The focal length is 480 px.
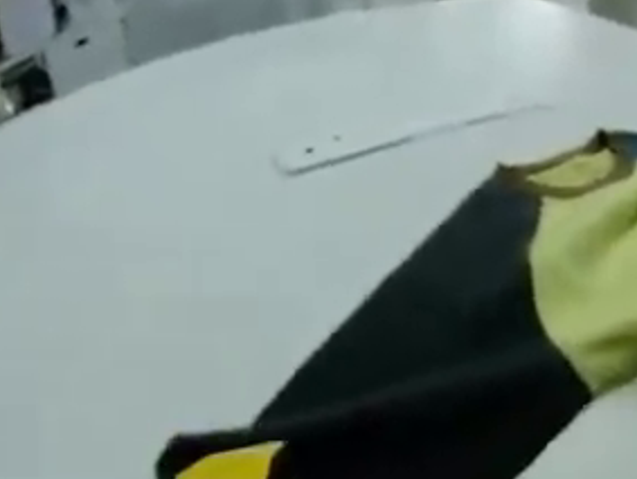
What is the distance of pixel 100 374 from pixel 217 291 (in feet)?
0.324

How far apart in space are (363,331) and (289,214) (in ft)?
0.442

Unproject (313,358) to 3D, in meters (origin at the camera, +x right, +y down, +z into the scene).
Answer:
(-0.004, 0.064, 0.256)

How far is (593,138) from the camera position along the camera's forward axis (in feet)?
1.241

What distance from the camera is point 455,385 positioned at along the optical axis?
0.210 meters

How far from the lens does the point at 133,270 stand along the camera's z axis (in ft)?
1.155

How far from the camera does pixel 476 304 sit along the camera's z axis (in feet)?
0.842

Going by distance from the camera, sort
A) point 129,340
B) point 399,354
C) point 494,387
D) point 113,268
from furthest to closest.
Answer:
point 113,268 > point 129,340 > point 399,354 > point 494,387

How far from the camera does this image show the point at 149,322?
1.002ft

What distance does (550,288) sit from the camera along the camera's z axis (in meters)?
0.249

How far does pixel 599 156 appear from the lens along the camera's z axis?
0.358m

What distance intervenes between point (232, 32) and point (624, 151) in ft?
2.638

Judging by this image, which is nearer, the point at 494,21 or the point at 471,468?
the point at 471,468

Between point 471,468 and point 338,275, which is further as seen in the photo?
point 338,275

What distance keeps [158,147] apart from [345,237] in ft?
0.980

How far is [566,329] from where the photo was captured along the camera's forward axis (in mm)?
222

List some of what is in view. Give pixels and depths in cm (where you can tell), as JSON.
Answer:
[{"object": "pale thin strip", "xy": [408, 133], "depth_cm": 44.4}, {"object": "table", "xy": [25, 306]}, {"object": "black sleeve", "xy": [408, 396], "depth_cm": 21.1}]

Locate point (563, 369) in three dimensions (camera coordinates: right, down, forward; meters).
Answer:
(0.115, 0.064, 0.202)
